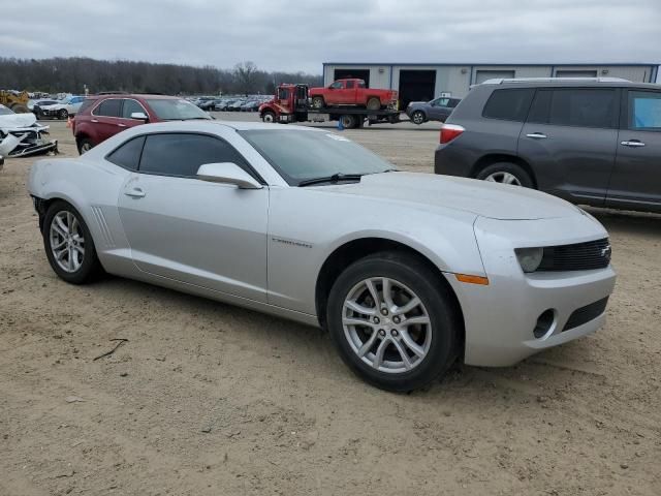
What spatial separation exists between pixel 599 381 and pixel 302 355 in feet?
5.85

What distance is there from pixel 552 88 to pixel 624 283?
3.04m

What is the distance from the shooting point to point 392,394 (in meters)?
3.08

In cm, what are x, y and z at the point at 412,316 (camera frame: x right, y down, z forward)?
(44, 37, 297)

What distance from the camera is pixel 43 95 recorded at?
2977 inches

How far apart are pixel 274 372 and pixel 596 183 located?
498cm

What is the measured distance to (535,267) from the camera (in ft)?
9.32

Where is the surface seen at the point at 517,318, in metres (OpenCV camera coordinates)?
(0.92, 0.35, 2.73)

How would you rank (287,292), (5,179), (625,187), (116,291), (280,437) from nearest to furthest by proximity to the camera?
1. (280,437)
2. (287,292)
3. (116,291)
4. (625,187)
5. (5,179)

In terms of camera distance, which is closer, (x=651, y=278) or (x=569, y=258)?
(x=569, y=258)

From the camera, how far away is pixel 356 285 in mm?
3082

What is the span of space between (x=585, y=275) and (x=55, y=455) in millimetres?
2786

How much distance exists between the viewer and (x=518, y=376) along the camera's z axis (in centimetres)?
331

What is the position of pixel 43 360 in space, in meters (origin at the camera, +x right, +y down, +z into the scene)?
(-1.79, 0.70, 3.48)

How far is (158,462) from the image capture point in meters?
2.51

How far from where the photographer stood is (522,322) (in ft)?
8.97

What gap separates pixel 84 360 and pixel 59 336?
1.56 ft

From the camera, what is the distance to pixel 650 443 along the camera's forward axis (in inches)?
105

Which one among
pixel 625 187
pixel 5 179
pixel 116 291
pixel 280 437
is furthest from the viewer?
pixel 5 179

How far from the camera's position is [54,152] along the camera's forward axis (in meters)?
15.5

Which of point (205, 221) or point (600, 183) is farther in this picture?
point (600, 183)

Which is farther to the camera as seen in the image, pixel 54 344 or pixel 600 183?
pixel 600 183

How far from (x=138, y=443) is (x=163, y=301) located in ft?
6.44
